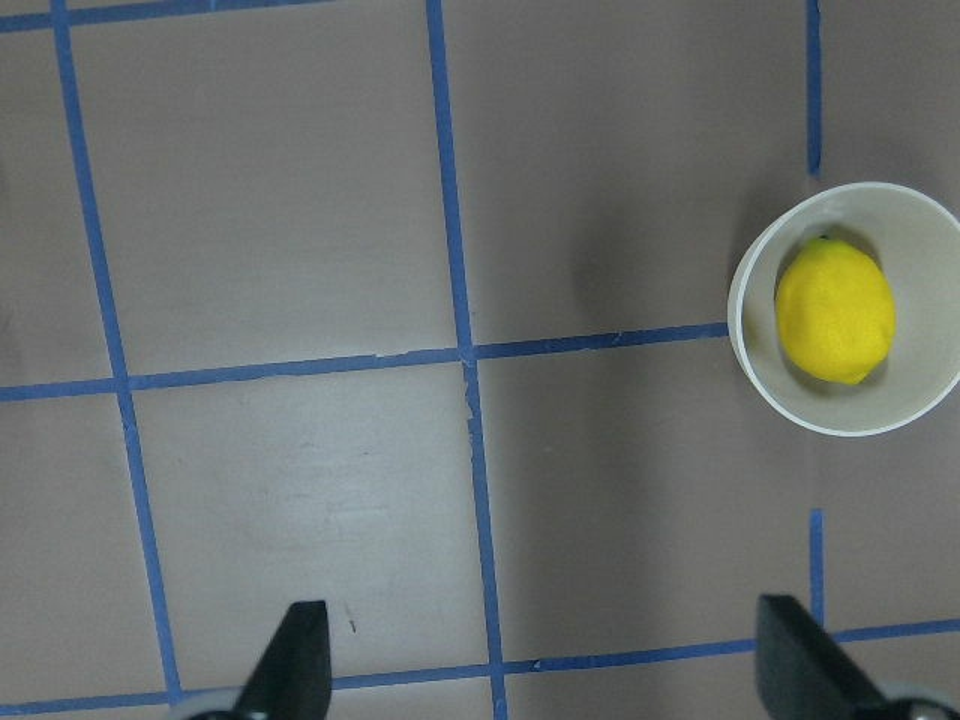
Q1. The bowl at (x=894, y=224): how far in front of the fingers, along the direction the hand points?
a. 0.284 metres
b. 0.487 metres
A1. a

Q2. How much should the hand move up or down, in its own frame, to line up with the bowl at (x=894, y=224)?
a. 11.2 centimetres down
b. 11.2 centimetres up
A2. b

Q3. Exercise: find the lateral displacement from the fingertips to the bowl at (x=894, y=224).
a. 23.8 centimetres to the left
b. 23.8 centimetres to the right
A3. b

